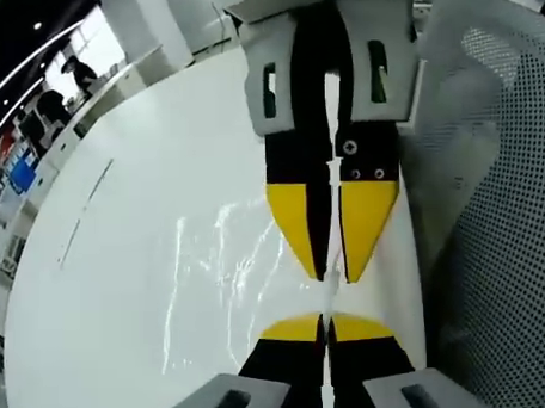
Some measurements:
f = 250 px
Find the distance between the surface at (299, 205) and the surface at (172, 246). (in m) Number only.
0.200
How far apart, point to point, are the surface at (145, 197) and the surface at (231, 346), in m? Number only.
0.264
At what distance from the camera does the surface at (273, 91) appear, in m? Number only.
0.122
How distant is the surface at (377, 332) from the surface at (273, 91), in m? Number only.
0.122
Camera distance of the surface at (377, 332), in m? Number only.
0.083
Which of the two, the surface at (172, 246) or the surface at (231, 346), is further from the camera?
surface at (172, 246)
Compare the depth of the surface at (145, 197) and the surface at (299, 205); which is closer to the camera?
surface at (299, 205)
If I'm looking through this camera, how far away is the surface at (114, 203), in m? Number only.
0.388
